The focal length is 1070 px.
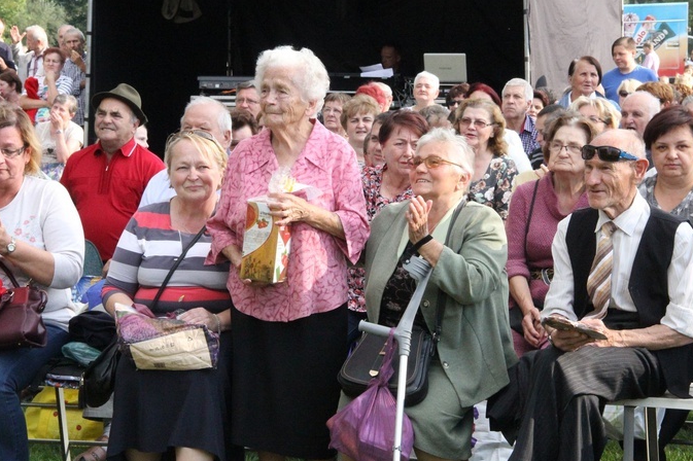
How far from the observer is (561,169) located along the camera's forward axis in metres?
5.21

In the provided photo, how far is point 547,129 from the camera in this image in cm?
551

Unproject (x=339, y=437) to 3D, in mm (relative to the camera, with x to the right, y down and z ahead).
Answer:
(-28, 793, 4098)

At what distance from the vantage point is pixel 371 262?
450 centimetres

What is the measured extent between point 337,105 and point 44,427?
343cm

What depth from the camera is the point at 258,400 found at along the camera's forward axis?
14.4ft

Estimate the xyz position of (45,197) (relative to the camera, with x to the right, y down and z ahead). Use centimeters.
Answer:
(-141, -16, 502)

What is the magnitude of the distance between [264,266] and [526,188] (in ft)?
5.81

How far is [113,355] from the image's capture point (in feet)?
15.2

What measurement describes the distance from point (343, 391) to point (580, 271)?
1093 millimetres

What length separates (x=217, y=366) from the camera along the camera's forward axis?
14.7 ft

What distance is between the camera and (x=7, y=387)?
4703mm

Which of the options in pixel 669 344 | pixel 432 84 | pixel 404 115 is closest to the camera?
pixel 669 344

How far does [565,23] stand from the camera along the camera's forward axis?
37.6 feet

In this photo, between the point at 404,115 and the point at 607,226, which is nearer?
the point at 607,226

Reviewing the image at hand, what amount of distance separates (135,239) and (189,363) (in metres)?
0.65

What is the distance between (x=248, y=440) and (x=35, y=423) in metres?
2.02

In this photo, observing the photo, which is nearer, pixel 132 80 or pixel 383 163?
pixel 383 163

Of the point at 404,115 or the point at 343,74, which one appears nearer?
the point at 404,115

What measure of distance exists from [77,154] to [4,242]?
6.62 ft

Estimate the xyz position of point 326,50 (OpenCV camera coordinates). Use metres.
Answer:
(-0.26, -2.36, 14.05)

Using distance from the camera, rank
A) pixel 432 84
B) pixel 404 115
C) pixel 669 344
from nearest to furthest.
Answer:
pixel 669 344 → pixel 404 115 → pixel 432 84

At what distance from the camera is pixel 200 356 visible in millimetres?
4353
